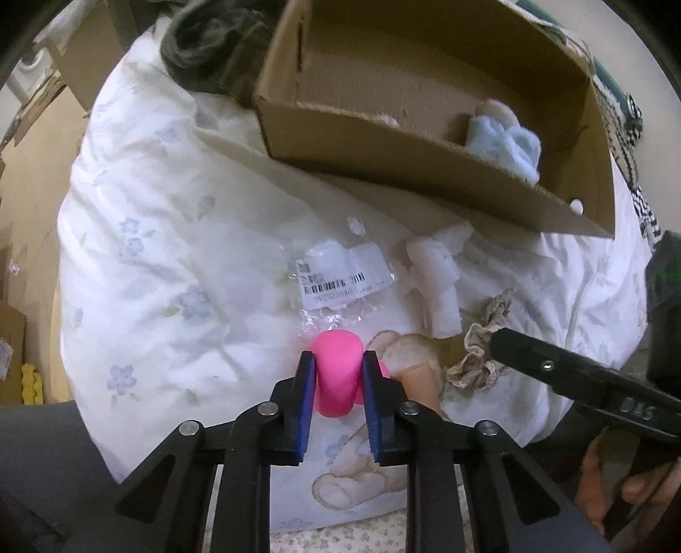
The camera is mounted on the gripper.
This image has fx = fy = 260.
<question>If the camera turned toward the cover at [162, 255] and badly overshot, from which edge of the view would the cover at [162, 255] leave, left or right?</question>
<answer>Right.</answer>
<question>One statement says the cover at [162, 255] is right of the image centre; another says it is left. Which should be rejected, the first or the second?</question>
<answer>The first.</answer>
